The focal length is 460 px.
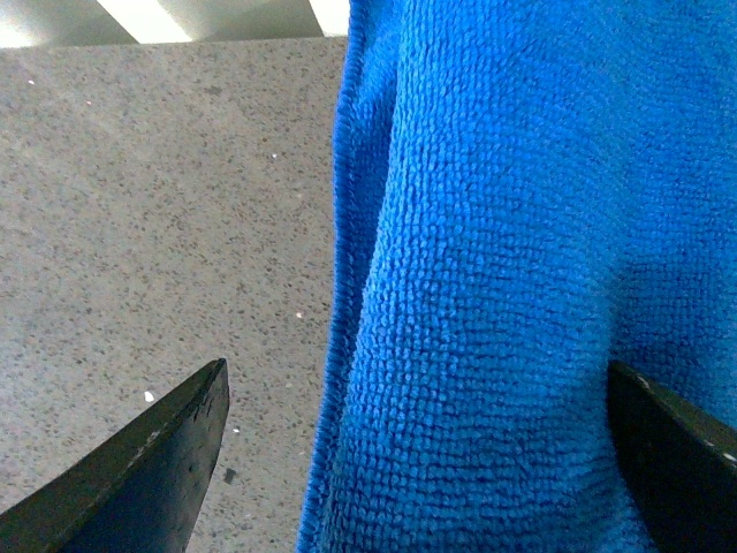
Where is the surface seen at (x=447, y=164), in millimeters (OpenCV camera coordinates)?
(15, -22, 85)

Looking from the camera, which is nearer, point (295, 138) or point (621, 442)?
point (621, 442)

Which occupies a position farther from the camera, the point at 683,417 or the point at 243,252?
the point at 243,252

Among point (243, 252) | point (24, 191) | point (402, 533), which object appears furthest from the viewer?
point (24, 191)

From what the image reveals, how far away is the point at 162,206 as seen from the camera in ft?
0.985

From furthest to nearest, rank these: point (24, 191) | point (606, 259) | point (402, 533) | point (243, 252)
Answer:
point (24, 191) → point (243, 252) → point (606, 259) → point (402, 533)

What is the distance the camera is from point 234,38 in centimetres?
33.5

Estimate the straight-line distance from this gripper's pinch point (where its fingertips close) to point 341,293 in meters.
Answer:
0.025

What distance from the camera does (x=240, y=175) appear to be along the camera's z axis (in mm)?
291

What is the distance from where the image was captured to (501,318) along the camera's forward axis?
0.080 m

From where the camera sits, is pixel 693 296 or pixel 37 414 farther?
pixel 37 414

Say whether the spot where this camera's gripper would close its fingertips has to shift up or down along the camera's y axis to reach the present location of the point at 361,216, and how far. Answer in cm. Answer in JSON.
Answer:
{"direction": "up", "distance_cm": 3.8}

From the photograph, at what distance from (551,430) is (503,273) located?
0.029 metres

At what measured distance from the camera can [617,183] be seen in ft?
0.335

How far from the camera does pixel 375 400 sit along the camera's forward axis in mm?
78

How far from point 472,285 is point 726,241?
69 millimetres

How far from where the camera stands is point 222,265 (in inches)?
10.94

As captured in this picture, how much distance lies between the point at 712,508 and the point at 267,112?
296 mm

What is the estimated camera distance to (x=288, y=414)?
0.246 metres

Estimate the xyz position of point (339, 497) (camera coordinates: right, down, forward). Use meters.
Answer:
(-0.005, 0.036, 0.078)

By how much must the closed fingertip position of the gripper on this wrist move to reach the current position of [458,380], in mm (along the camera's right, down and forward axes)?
(6, -5, -25)

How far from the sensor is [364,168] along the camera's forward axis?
0.114 metres

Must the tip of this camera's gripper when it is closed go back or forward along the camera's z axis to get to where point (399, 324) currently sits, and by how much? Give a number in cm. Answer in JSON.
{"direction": "back", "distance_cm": 2.2}

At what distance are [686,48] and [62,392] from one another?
34.4cm

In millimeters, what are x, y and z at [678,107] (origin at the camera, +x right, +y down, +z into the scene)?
(78, -44, 114)

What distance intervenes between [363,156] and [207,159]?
21.9 cm

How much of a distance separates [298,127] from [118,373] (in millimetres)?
188
